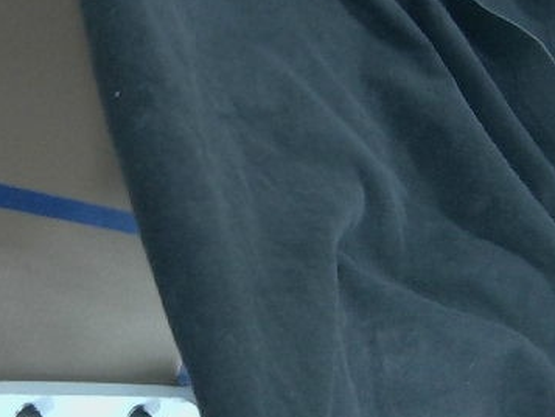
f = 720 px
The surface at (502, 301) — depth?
15.6 inches
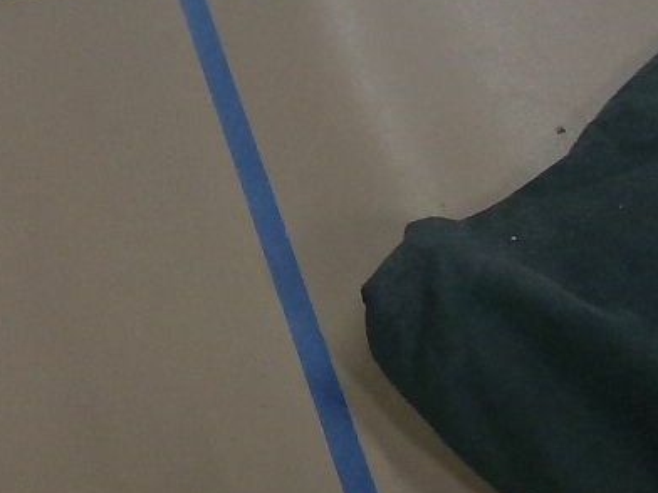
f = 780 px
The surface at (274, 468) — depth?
9.7 inches
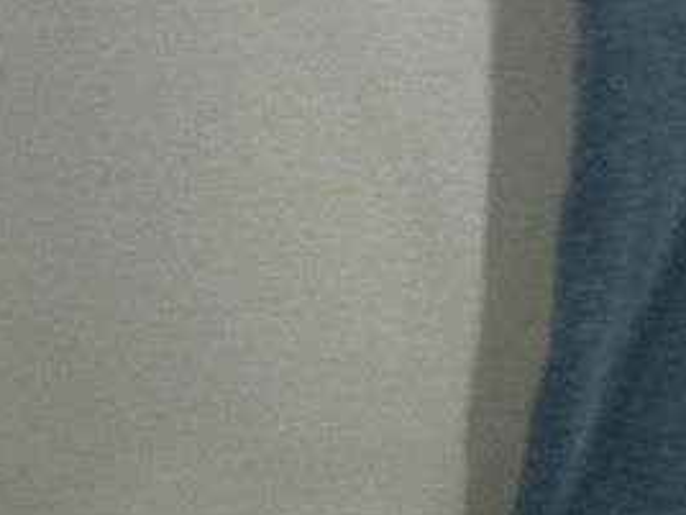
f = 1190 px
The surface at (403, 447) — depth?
6.3 inches
